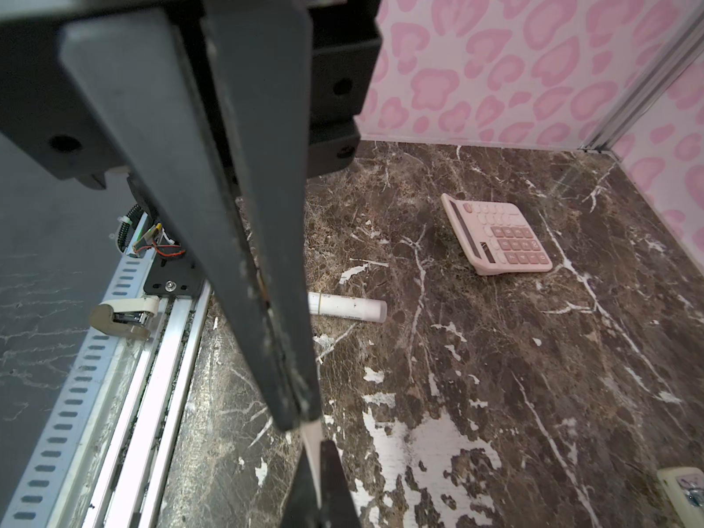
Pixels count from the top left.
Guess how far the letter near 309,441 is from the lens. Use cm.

8.3 centimetres.

